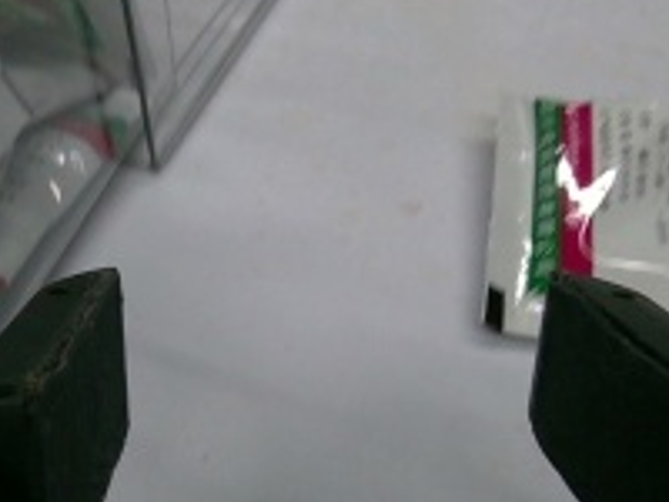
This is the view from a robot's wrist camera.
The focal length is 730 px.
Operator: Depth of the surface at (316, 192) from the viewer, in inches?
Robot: The distance from the camera to the surface at (316, 192) comes out to 7.4 in.
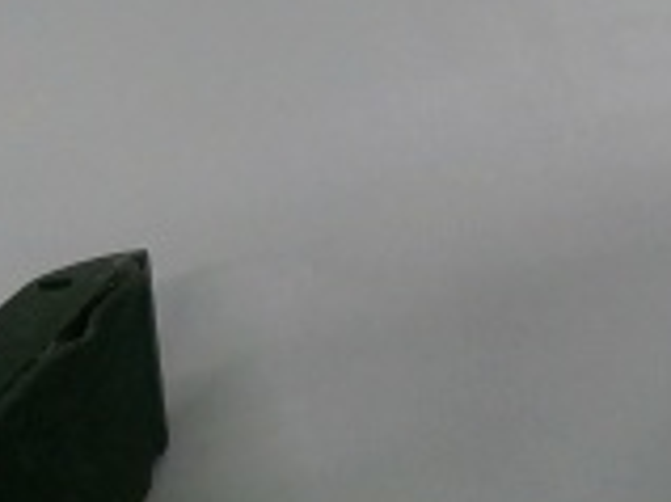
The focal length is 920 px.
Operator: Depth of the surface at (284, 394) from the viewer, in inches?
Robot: The distance from the camera to the surface at (284, 394) comes out to 4.6 in.
